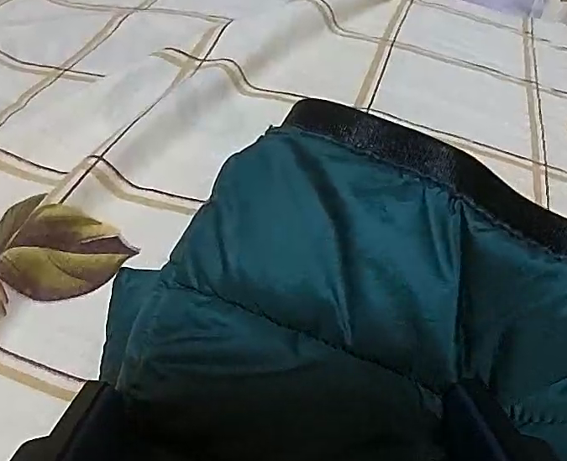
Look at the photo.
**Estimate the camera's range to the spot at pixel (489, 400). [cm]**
Estimated at 9.6cm.

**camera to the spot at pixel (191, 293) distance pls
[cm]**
I'd estimate 12.2cm.

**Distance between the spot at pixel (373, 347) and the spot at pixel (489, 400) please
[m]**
About 0.029m, straight-line.

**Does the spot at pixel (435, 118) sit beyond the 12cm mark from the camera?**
yes

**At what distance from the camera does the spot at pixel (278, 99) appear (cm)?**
I'd estimate 28.1cm.

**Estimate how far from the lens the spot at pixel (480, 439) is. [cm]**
Looks like 8.7cm.

